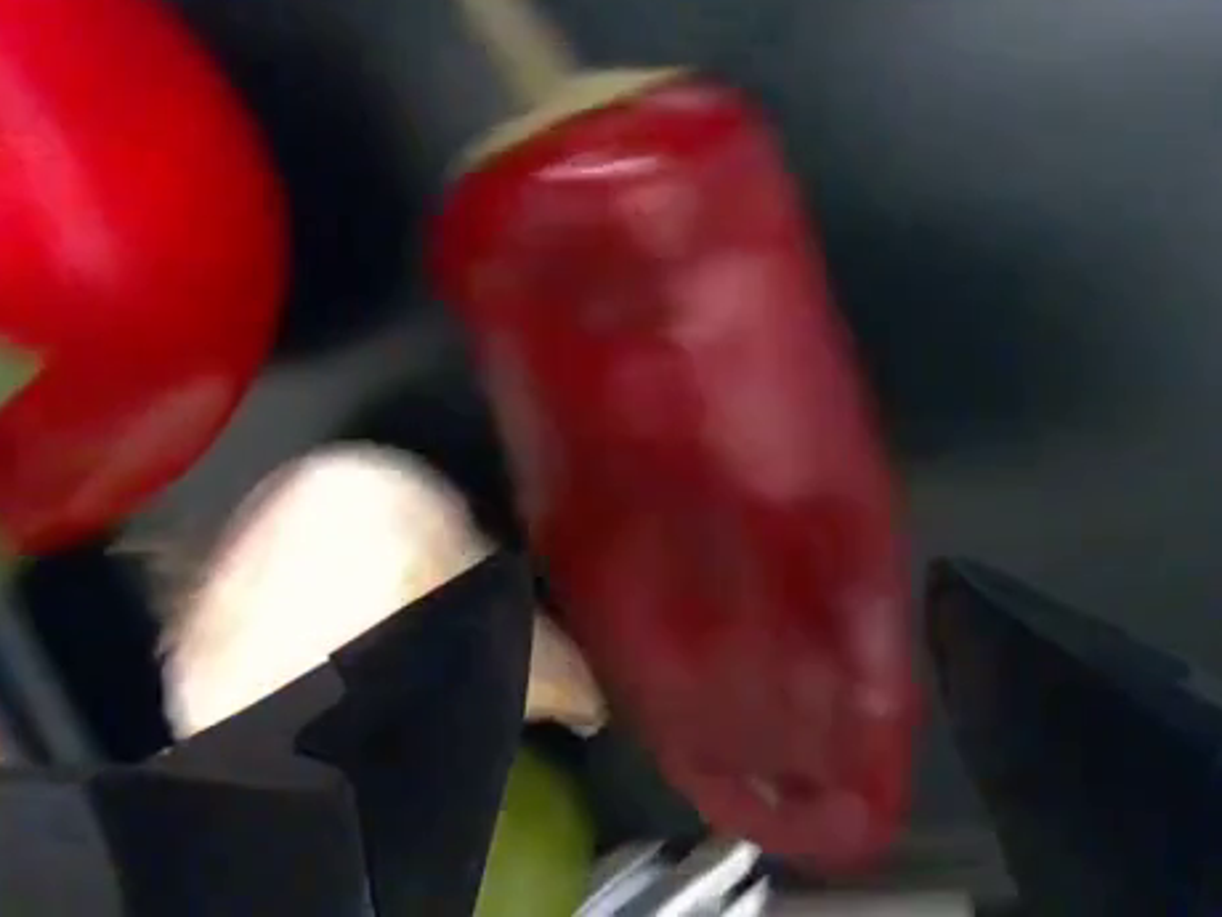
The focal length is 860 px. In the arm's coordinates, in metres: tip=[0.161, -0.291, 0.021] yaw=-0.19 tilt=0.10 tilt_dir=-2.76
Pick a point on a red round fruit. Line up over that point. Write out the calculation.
Red round fruit: at (22, 253)
Where the gripper would land: (741, 596)
Gap right in the image ≈ -0.069 m
Gap up in the image ≈ 0.047 m
Image right, in the arm's axes = (cos(yaw), sin(yaw)) = (cos(-0.19), sin(-0.19)) = (0.982, -0.189)
Image up, in the arm's axes = (-sin(yaw), cos(yaw)) = (0.189, 0.982)
Move = gap right × image right + gap up × image up = -0.069 × (0.982, -0.189) + 0.047 × (0.189, 0.982) = (-0.059, 0.059) m
Goal = tip + move = (0.161, -0.291) + (-0.059, 0.059) = (0.102, -0.232) m
Length of the move = √((-0.059)² + 0.059²) = 0.083 m
Already lined up (within 0.02 m)? 0.083 ≥ 0.02, so no
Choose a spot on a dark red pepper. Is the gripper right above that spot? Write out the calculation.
Dark red pepper: at (697, 466)
Where the gripper would land: (741, 596)
Gap right in the image ≈ -0.006 m
Gap up in the image ≈ 0.021 m
Image right, in the arm's axes = (cos(yaw), sin(yaw)) = (cos(-0.19), sin(-0.19)) = (0.982, -0.189)
Image up, in the arm's axes = (-sin(yaw), cos(yaw)) = (0.189, 0.982)
Move = gap right × image right + gap up × image up = -0.006 × (0.982, -0.189) + 0.021 × (0.189, 0.982) = (-0.002, 0.022) m
Goal = tip + move = (0.161, -0.291) + (-0.002, 0.022) = (0.159, -0.269) m
Length of the move = √((-0.002)² + 0.022²) = 0.022 m
Lined up (within 0.02 m)? 0.022 ≥ 0.02, so no
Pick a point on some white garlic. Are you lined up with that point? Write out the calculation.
White garlic: at (312, 586)
Where the gripper would land: (741, 596)
Gap right in the image ≈ -0.054 m
Gap up in the image ≈ 0.002 m
Image right, in the arm's axes = (cos(yaw), sin(yaw)) = (cos(-0.19), sin(-0.19)) = (0.982, -0.189)
Image up, in the arm's axes = (-sin(yaw), cos(yaw)) = (0.189, 0.982)
Move = gap right × image right + gap up × image up = -0.054 × (0.982, -0.189) + 0.002 × (0.189, 0.982) = (-0.053, 0.012) m
Goal = tip + move = (0.161, -0.291) + (-0.053, 0.012) = (0.108, -0.279) m
Length of the move = √((-0.053)² + 0.012²) = 0.054 m
Lined up (within 0.02 m)? 0.054 ≥ 0.02, so no
